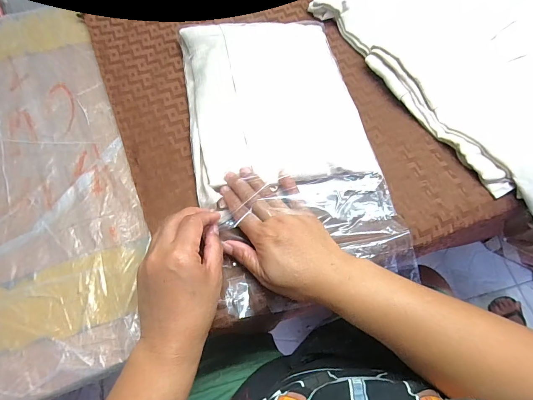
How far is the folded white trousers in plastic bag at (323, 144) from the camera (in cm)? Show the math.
Opposite edges: (243, 23), (282, 315)
Actual size: about 33.9 cm
Size in pixels = sqrt((282 - 243)^2 + (315 - 23)^2) = 295 px
Focal length: about 320 px
Depth = focal length * actual size / size in pixels = 320 * 33.9 / 295 = 36.8 cm
